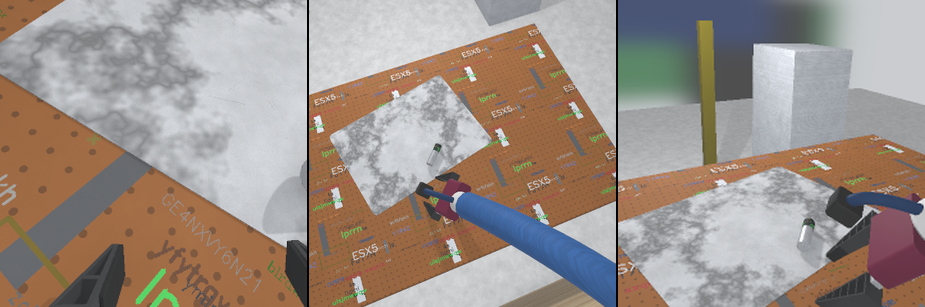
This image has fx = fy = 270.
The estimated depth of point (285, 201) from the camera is 15.3 cm.
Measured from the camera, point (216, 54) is 19.9 cm away.
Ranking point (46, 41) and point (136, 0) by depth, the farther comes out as point (136, 0).
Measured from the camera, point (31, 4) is 20.0 cm away.
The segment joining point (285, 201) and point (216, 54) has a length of 11.9 cm.
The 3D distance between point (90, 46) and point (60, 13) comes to 3.8 cm.
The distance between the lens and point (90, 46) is 18.8 cm.
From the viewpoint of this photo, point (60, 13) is 19.8 cm away.
